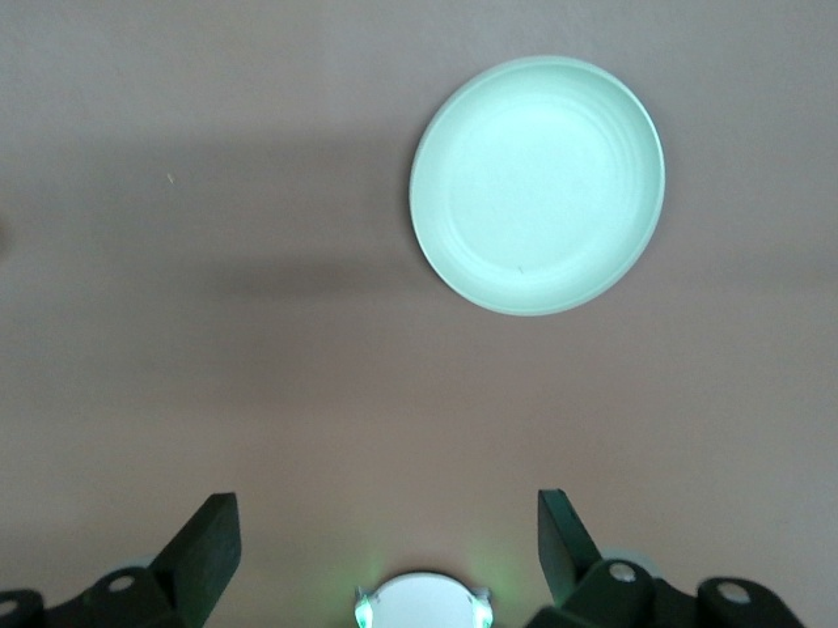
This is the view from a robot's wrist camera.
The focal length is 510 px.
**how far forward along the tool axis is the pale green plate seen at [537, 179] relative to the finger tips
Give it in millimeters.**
315 millimeters.

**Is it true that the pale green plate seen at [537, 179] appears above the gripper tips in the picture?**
Yes.

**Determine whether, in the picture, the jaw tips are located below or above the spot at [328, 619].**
Above.

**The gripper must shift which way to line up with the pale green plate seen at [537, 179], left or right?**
Right.

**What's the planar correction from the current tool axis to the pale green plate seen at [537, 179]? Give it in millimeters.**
119 millimeters to the right, then 148 millimeters up.

